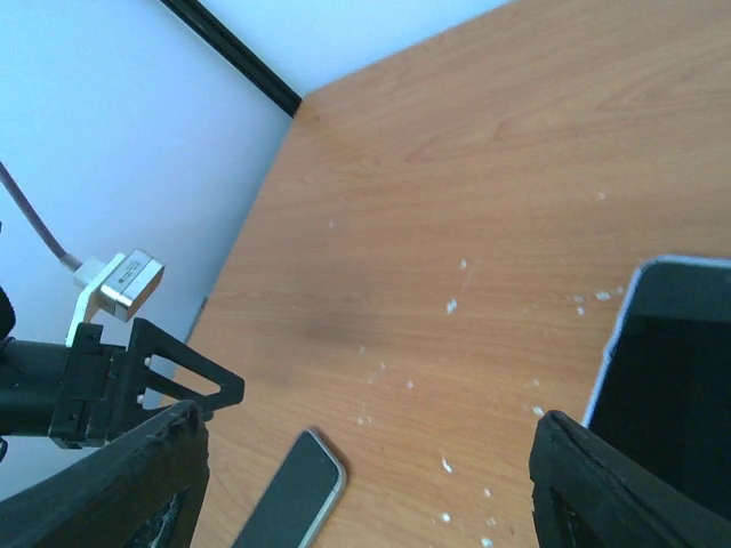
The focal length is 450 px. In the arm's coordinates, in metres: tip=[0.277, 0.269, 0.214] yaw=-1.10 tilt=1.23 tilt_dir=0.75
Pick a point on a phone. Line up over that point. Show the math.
Phone: pixel (298, 501)
Where the gripper would land: (630, 531)
Error right in the image: about -0.236 m
Error up in the image: about 0.039 m
Image right, in the arm's axes = (cos(yaw), sin(yaw)) = (cos(-1.10), sin(-1.10)) = (0.454, -0.891)
Image up, in the arm's axes = (-sin(yaw), cos(yaw)) = (0.891, 0.454)
Move = error right * image right + error up * image up = -0.236 * (0.454, -0.891) + 0.039 * (0.891, 0.454) = (-0.072, 0.228) m
New position = tip + move = (0.277, 0.269) + (-0.072, 0.228) = (0.205, 0.497) m
Length of the move = sqrt((-0.072)^2 + 0.228^2) = 0.239 m
Already lined up (within 0.02 m)? 0.239 >= 0.02, so no
